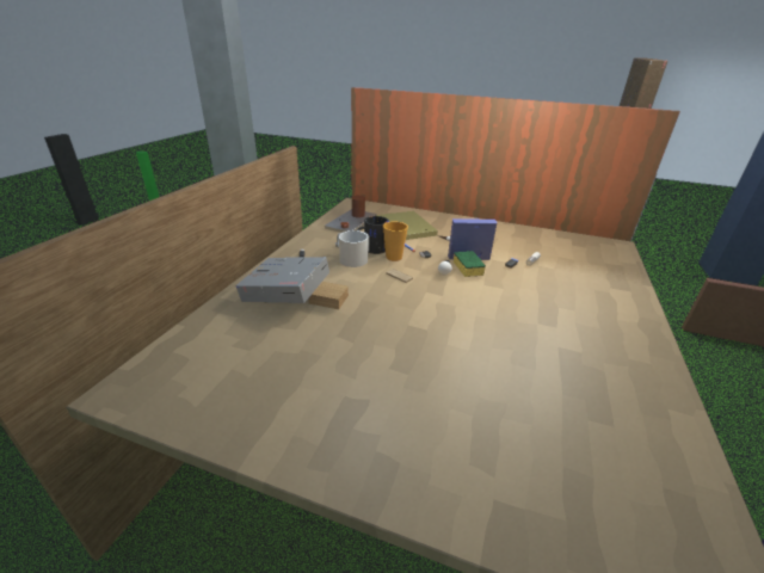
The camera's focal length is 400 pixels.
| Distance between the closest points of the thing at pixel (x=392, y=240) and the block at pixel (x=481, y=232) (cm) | 14 |
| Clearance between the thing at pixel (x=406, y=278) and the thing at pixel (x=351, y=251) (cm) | 8 |
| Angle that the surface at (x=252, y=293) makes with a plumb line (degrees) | 0 |
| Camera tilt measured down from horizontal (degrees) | 31 |
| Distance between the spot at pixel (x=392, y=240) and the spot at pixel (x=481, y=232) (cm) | 27 |
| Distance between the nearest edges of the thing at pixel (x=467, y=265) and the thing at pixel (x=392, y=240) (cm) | 15 |
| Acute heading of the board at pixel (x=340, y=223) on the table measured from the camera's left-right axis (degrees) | 64 |
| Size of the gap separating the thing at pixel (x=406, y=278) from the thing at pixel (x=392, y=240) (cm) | 6 |
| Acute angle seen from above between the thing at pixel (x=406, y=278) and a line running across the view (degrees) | 42 |
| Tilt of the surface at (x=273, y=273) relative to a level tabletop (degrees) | 11 |
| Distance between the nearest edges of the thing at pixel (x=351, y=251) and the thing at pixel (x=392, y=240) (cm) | 5 |
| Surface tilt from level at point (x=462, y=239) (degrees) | 90 |
